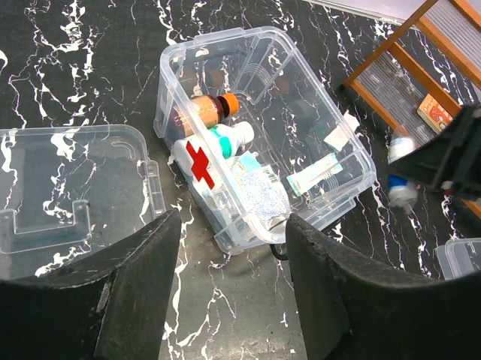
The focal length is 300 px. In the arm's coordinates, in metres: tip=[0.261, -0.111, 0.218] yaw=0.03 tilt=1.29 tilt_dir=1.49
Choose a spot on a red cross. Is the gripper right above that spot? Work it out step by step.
Red cross: at (201, 161)
Where the gripper would land: (168, 265)
Error right in the picture ≈ 0.014 m
Error up in the picture ≈ 0.099 m
Picture right, in the arm's axes = (cos(yaw), sin(yaw)) = (cos(0.03), sin(0.03)) = (1.000, 0.030)
Picture up, in the arm's axes = (-sin(yaw), cos(yaw)) = (-0.030, 1.000)
Move = error right × picture right + error up × picture up = 0.014 × (1.000, 0.030) + 0.099 × (-0.030, 1.000) = (0.011, 0.099) m
Goal = tip + move = (0.261, -0.111) + (0.011, 0.099) = (0.272, -0.012) m
Distance to move = √(0.011² + 0.099²) = 0.100 m
Lined up (within 0.02 m)? 0.100 ≥ 0.02, so no
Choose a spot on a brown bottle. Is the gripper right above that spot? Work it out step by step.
Brown bottle: at (213, 109)
Where the gripper would land: (168, 265)
Error right in the picture ≈ 0.032 m
Error up in the picture ≈ 0.186 m
Picture right, in the arm's axes = (cos(yaw), sin(yaw)) = (cos(0.03), sin(0.03)) = (1.000, 0.030)
Picture up, in the arm's axes = (-sin(yaw), cos(yaw)) = (-0.030, 1.000)
Move = error right × picture right + error up × picture up = 0.032 × (1.000, 0.030) + 0.186 × (-0.030, 1.000) = (0.026, 0.187) m
Goal = tip + move = (0.261, -0.111) + (0.026, 0.187) = (0.287, 0.076) m
Distance to move = √(0.026² + 0.187²) = 0.189 m
Lined up (within 0.02 m)? 0.189 ≥ 0.02, so no
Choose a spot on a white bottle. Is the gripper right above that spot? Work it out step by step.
White bottle: at (224, 139)
Where the gripper would land: (168, 265)
Error right in the picture ≈ 0.046 m
Error up in the picture ≈ 0.146 m
Picture right, in the arm's axes = (cos(yaw), sin(yaw)) = (cos(0.03), sin(0.03)) = (1.000, 0.030)
Picture up, in the arm's axes = (-sin(yaw), cos(yaw)) = (-0.030, 1.000)
Move = error right × picture right + error up × picture up = 0.046 × (1.000, 0.030) + 0.146 × (-0.030, 1.000) = (0.042, 0.147) m
Goal = tip + move = (0.261, -0.111) + (0.042, 0.147) = (0.303, 0.036) m
Distance to move = √(0.042² + 0.147²) = 0.153 m
Lined up (within 0.02 m)? 0.153 ≥ 0.02, so no
